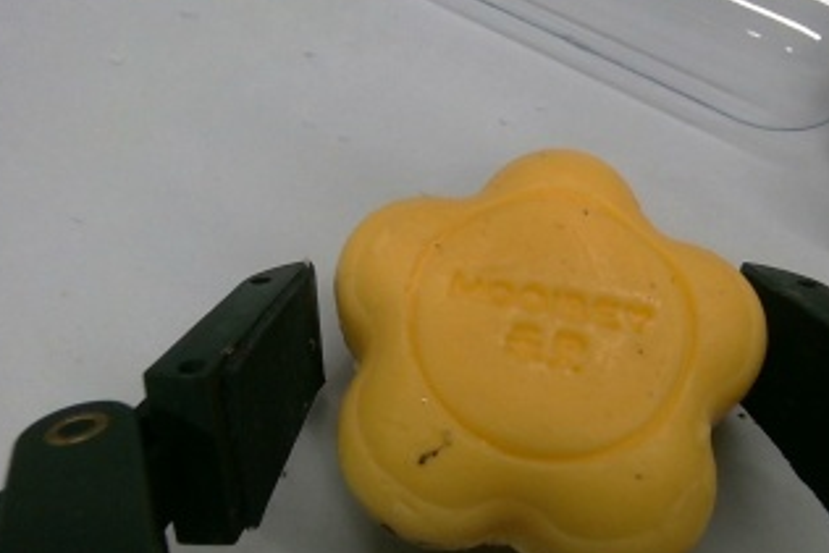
Set the gripper width for the yellow soap located at 554,334: how wide is it, in inches? 2.3 inches.
